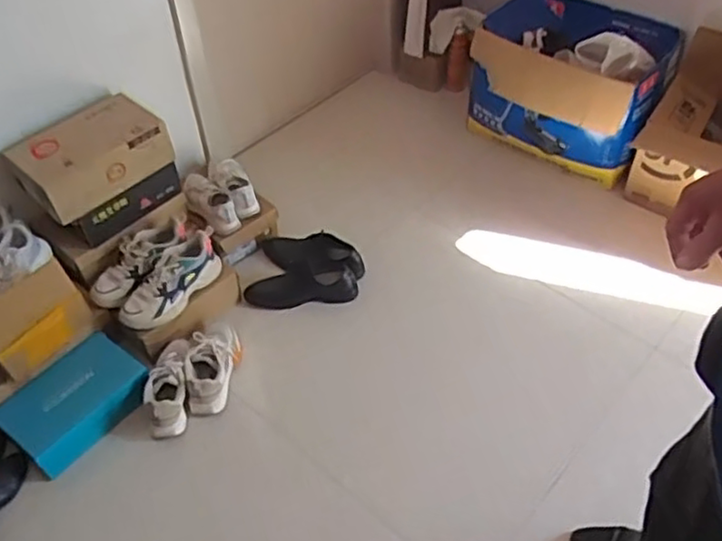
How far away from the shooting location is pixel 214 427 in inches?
64.63

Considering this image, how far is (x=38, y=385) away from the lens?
1587mm

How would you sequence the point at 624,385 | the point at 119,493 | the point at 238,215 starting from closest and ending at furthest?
the point at 119,493, the point at 624,385, the point at 238,215

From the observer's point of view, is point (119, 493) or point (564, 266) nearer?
point (119, 493)

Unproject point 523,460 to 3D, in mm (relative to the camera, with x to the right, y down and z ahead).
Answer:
(389, 455, 1626)

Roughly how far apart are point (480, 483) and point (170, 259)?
925 mm

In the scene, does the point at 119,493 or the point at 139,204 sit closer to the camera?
the point at 119,493

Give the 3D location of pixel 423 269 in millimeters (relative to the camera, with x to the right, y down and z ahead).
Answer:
(184, -4, 2004)

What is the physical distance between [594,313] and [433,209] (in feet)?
2.10

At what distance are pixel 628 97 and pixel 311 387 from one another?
1.23 m

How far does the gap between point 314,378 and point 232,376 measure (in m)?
0.20

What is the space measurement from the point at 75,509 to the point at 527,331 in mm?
1182

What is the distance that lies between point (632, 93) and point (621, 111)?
0.07m

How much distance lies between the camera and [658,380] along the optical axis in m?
1.70

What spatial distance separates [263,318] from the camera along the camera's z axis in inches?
73.85

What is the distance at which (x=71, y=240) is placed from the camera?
1.65 metres

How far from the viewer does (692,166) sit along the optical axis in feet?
6.20

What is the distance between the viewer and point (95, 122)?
5.405 feet

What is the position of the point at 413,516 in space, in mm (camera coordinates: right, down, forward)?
(121, 563, 1568)

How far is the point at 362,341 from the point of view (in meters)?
1.85

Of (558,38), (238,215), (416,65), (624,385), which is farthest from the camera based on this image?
(416,65)

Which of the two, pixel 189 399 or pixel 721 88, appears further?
pixel 721 88

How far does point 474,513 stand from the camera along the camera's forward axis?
5.106 ft
